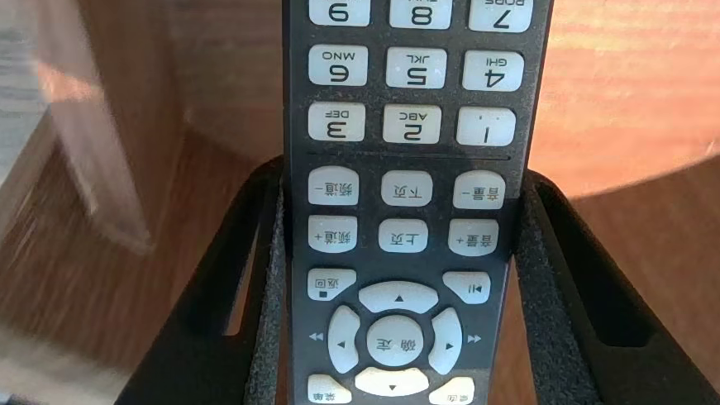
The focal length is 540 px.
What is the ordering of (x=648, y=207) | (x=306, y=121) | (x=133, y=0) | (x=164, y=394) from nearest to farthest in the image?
(x=164, y=394), (x=306, y=121), (x=133, y=0), (x=648, y=207)

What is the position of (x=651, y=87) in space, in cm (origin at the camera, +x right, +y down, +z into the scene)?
(11.4, -4.5, 20.9)

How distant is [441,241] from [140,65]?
94 mm

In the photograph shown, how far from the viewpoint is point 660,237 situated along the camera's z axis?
0.720ft

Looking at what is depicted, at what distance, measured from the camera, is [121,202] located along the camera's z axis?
0.141 m

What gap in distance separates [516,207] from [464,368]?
0.042m

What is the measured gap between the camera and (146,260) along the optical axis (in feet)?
0.500

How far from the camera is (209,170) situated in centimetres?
19.7

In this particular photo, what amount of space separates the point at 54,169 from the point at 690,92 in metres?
0.227

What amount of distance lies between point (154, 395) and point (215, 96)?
14.2cm

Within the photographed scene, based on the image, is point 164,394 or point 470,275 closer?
point 164,394

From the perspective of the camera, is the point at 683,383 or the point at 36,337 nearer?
the point at 683,383

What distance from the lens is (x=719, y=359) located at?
183 mm

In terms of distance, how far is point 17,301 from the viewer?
0.392 feet

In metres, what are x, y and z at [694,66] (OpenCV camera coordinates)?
(0.128, -0.052, 0.204)

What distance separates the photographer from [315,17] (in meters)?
0.105

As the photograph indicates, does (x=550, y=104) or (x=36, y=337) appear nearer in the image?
(x=36, y=337)

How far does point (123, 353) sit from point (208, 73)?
0.332 ft

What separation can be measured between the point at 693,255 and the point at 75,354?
0.214 m

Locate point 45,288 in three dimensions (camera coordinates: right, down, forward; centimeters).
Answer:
(-7.4, 2.0, 12.6)

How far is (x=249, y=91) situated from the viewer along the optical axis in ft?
0.645

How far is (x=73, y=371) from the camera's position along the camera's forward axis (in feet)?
0.406

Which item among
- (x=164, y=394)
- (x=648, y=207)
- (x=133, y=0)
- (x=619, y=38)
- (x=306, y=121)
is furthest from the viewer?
(x=648, y=207)
